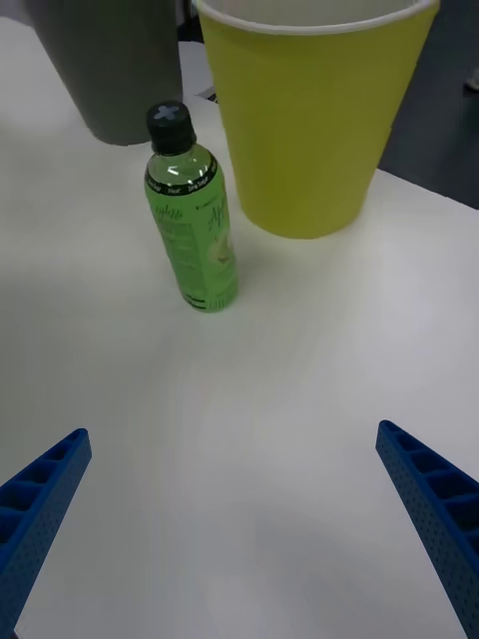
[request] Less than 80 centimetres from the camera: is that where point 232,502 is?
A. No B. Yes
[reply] B
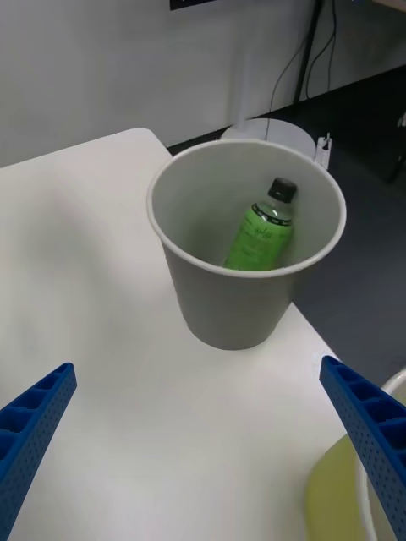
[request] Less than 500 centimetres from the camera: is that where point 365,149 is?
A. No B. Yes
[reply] B
